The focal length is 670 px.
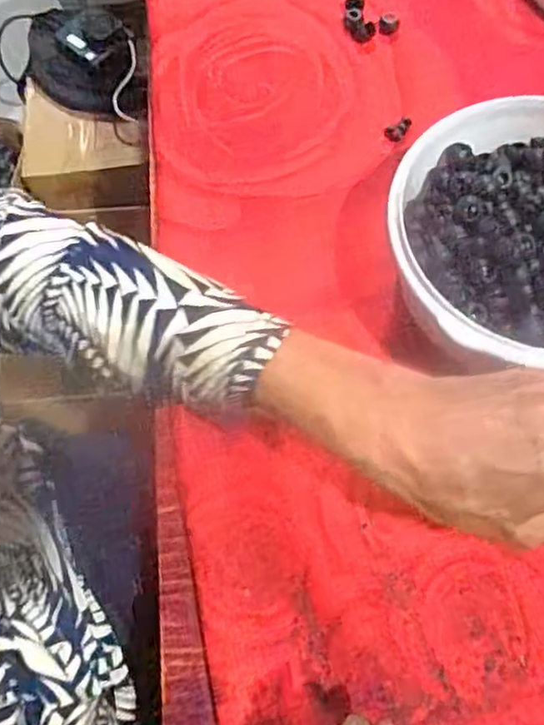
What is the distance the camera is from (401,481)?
0.934 ft

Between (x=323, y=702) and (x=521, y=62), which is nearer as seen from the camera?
(x=323, y=702)

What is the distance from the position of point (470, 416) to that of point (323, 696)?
15.3cm

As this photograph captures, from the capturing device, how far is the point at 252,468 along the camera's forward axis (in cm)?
37.4

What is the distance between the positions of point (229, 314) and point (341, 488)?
120mm

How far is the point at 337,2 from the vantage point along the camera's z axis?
0.484 m

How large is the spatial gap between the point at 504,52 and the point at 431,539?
35.1cm

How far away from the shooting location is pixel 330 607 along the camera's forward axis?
13.72 inches

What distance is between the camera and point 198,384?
316 millimetres

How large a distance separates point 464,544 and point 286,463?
0.102 meters

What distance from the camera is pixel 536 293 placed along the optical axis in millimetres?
339

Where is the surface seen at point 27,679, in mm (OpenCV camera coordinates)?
(-113, 145, 346)

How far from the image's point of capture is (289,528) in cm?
36.4

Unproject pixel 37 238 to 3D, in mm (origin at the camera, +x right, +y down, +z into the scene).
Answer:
(-109, -59, 318)

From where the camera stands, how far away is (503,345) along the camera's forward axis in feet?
1.027

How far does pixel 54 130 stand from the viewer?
81.2cm

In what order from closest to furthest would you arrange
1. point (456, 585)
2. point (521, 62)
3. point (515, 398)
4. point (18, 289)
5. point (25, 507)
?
point (515, 398) → point (18, 289) → point (456, 585) → point (25, 507) → point (521, 62)

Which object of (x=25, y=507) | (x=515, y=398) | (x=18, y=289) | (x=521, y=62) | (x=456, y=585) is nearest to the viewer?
(x=515, y=398)

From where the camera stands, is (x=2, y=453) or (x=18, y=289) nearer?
(x=18, y=289)

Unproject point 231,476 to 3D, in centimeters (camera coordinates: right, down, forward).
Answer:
(-2.1, 6.0, 37.5)

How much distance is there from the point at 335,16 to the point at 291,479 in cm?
34.8

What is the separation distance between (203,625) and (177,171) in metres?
0.275

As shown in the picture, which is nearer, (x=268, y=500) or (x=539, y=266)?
(x=539, y=266)
